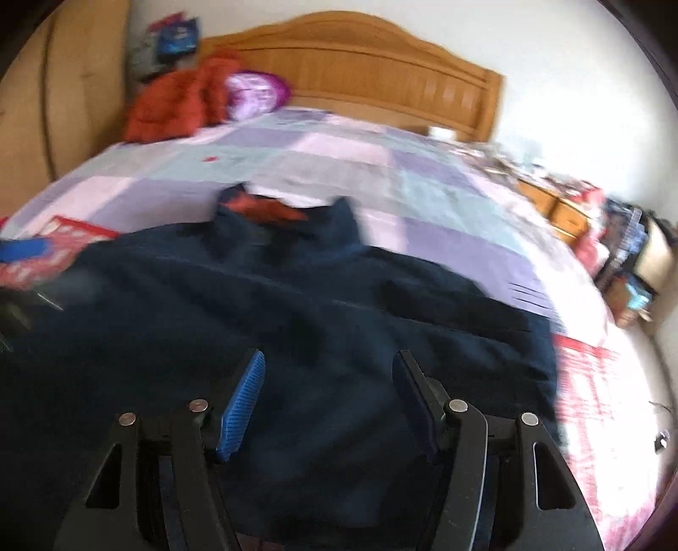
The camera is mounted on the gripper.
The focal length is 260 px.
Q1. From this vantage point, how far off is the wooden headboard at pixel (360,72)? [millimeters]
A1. 1165

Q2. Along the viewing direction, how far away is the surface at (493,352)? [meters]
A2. 0.193

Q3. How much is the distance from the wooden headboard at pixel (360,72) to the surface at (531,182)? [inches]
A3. 47.0

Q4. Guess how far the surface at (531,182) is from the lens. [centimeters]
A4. 111.3

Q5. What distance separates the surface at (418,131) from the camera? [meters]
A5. 1.329

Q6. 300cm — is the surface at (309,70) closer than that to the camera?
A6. Yes.

